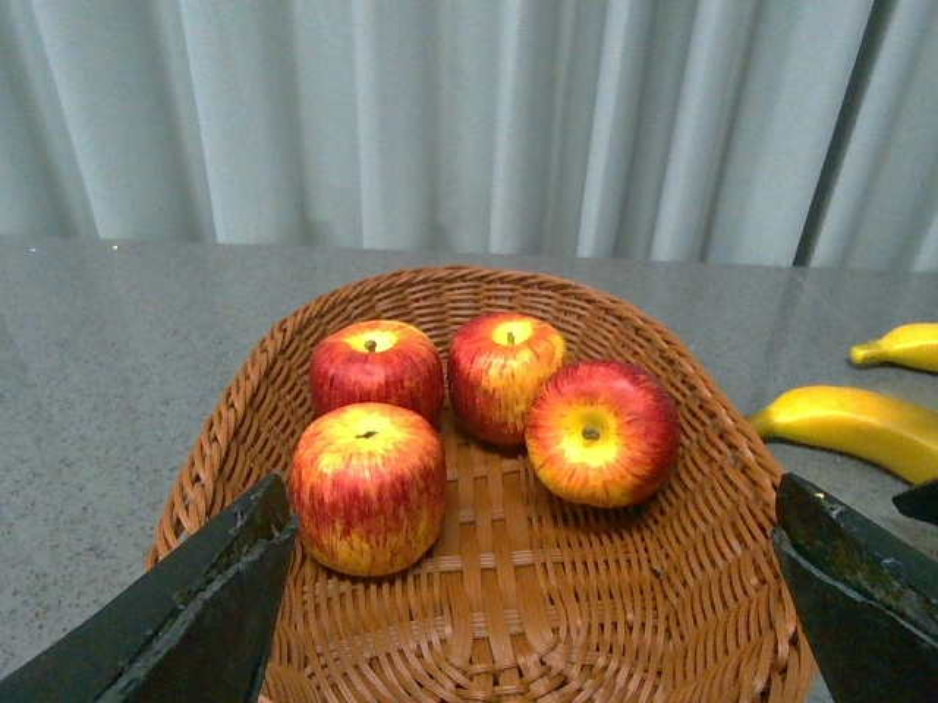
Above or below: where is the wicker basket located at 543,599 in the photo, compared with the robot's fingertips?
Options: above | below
below
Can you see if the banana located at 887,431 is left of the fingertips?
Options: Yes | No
No
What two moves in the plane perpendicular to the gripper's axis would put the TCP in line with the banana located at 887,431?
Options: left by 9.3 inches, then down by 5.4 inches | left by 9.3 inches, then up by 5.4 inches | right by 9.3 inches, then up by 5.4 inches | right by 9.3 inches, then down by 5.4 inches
right by 9.3 inches, then down by 5.4 inches
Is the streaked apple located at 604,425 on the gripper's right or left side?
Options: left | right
right
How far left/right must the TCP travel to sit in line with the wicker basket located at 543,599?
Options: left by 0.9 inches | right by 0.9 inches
right by 0.9 inches
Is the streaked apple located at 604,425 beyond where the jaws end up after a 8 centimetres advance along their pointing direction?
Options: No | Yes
Yes
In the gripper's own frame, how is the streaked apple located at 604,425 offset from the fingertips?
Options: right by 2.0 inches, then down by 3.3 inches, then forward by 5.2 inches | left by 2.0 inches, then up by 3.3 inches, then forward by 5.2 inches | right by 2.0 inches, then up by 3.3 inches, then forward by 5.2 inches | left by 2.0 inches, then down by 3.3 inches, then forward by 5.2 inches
right by 2.0 inches, then down by 3.3 inches, then forward by 5.2 inches
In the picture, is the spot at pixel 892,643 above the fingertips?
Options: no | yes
no
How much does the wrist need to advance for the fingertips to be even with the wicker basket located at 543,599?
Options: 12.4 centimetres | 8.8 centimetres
8.8 centimetres
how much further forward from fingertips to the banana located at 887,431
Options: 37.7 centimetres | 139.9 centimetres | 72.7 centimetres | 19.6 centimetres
19.6 centimetres
